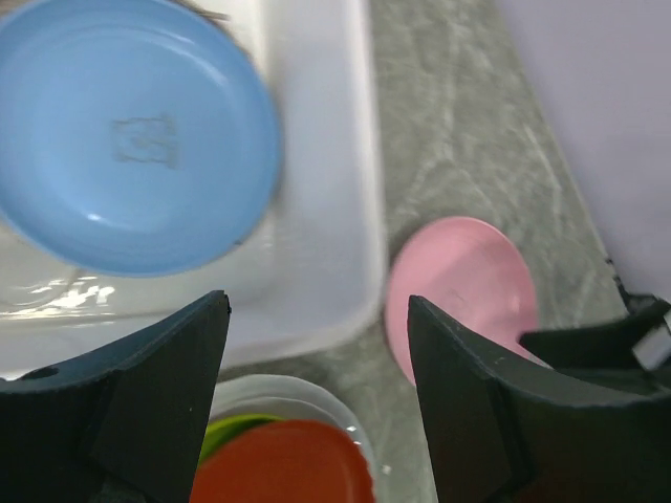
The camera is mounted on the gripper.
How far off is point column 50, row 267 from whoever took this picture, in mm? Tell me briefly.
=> I'd estimate 288 millimeters.
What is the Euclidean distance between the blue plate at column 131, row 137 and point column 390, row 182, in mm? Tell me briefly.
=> 253 millimeters or so.
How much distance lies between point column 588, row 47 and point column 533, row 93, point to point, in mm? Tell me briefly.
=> About 77 millimeters apart.
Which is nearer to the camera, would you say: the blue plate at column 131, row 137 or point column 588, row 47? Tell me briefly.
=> The blue plate at column 131, row 137 is nearer the lens.
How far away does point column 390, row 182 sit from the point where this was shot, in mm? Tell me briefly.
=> Close to 442 millimeters.
